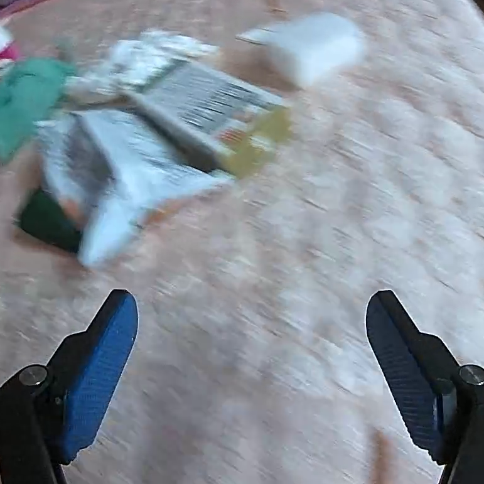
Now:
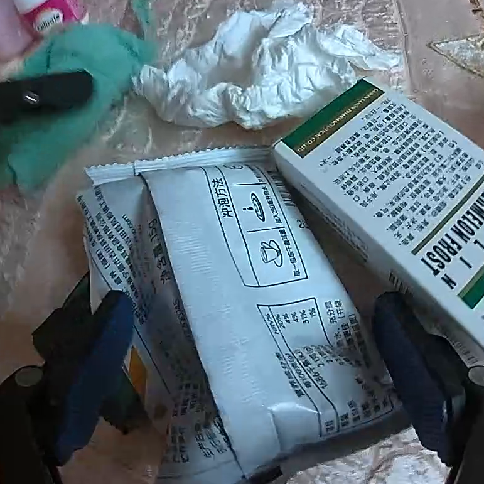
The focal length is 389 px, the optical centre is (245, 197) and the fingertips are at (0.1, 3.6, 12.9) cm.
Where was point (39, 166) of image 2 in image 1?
[11, 141]
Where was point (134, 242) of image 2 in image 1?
[70, 142]
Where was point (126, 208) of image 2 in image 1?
[66, 130]
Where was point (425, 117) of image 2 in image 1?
[204, 65]
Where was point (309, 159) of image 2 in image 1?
[148, 94]
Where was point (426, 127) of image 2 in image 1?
[203, 72]
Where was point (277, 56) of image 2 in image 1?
[138, 55]
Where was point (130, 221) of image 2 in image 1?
[68, 134]
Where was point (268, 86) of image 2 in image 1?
[133, 69]
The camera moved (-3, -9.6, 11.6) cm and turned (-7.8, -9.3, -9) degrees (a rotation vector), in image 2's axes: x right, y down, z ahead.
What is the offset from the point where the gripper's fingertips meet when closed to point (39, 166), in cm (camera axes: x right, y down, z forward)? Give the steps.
Same point in image 1: (11, 141)
Lens distortion: too large to triangulate
Estimated depth ≈ 18.7 cm
Right of the camera ≈ -11.0 cm
Down from the camera ≈ -1.7 cm
Offset = (right, down, depth) - fingertips = (-11.0, -1.7, 18.7) - (0.1, 3.6, 12.9) = (-11.1, -5.3, 5.8) cm
Would closing now pinch that exact spot? no
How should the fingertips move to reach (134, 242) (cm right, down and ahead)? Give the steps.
Same point in image 1: (70, 142)
Lens distortion: too large to triangulate
Estimated depth ≈ 11.7 cm
Right of the camera ≈ -3.5 cm
Down from the camera ≈ 1.4 cm
Offset = (right, down, depth) - fingertips = (-3.5, 1.4, 11.7) - (0.1, 3.6, 12.9) = (-3.6, -2.2, -1.2) cm
Would closing now pinch that exact spot? no
